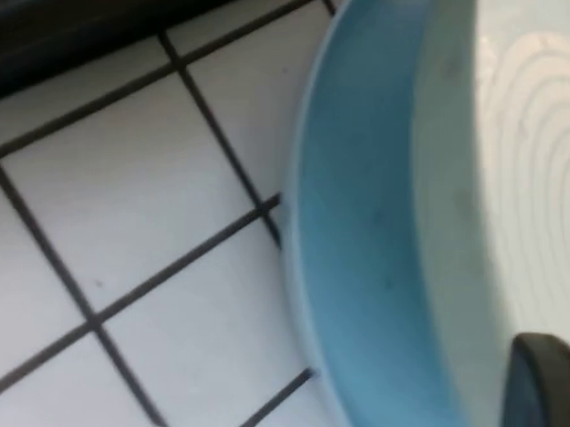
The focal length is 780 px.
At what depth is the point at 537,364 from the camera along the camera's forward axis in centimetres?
10.3

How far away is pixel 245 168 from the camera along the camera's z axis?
0.823ft

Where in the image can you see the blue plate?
(362,240)

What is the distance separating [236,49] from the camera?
0.839 feet

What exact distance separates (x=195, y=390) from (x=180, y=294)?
2.8 centimetres

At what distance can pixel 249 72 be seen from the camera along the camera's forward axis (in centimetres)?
25.7

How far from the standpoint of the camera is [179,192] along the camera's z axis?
23.5 centimetres

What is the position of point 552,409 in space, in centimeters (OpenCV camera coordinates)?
(3.1, 2.3, 9.1)

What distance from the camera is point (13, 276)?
0.206 meters

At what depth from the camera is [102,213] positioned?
0.221 metres

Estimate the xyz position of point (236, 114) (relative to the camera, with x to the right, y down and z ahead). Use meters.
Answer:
(-0.016, -0.032, 0.252)

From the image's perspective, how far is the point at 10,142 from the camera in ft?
0.691

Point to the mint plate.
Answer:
(560,175)

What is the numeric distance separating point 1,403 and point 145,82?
0.099 meters

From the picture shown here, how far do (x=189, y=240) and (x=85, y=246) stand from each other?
1.25 inches
